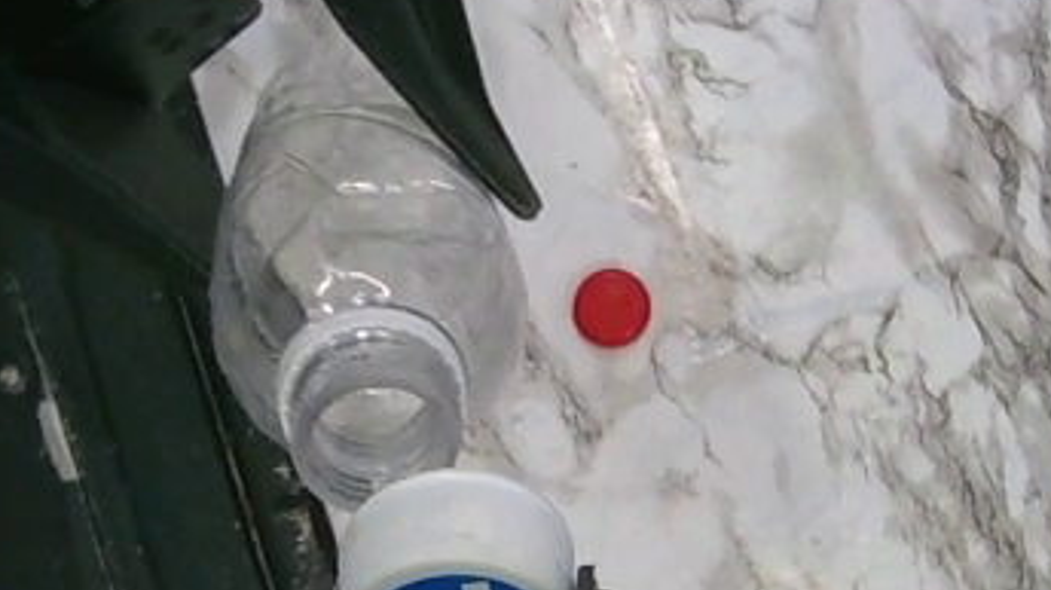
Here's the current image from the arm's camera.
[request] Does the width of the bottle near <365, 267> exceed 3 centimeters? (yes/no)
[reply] yes
